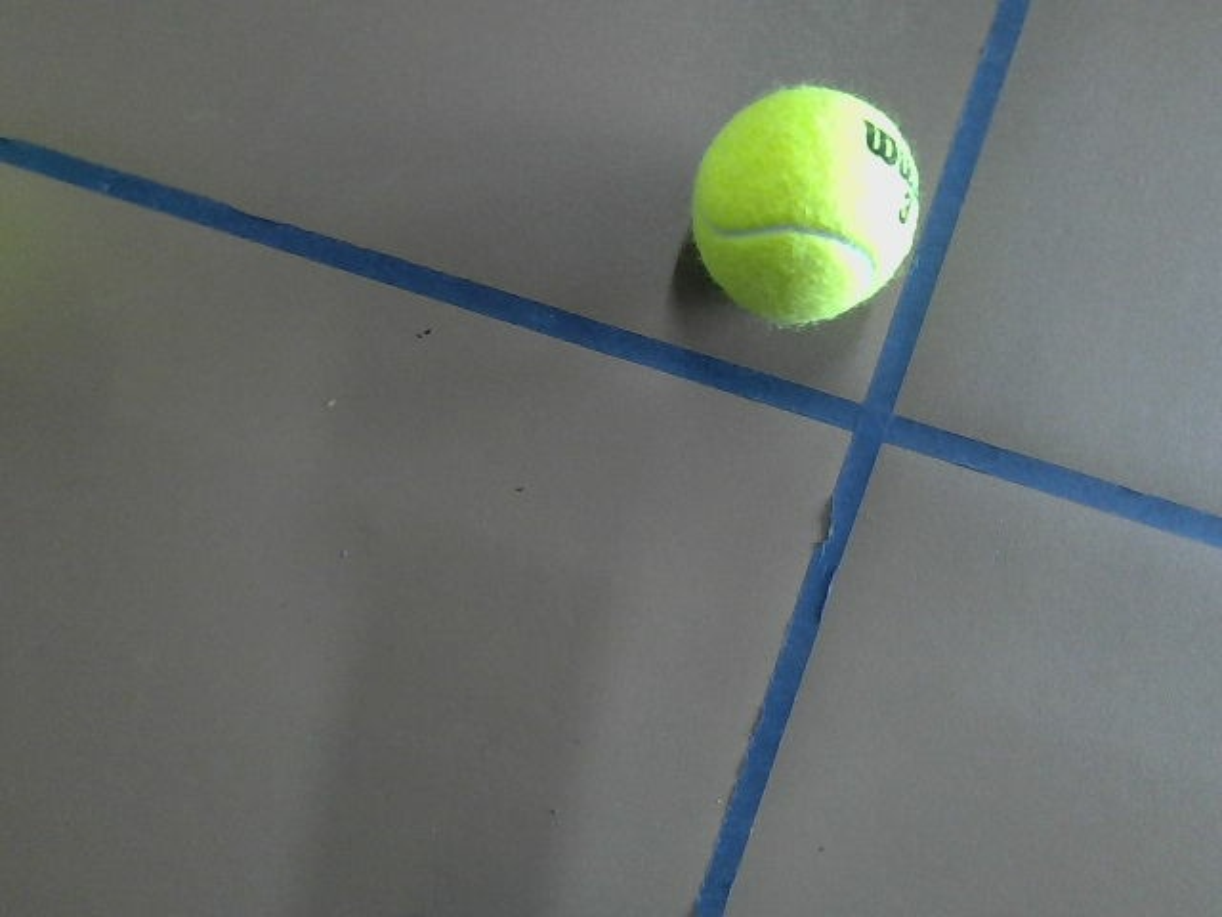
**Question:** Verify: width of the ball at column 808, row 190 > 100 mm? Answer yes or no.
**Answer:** No.

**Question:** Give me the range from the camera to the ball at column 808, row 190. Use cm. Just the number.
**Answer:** 24.4

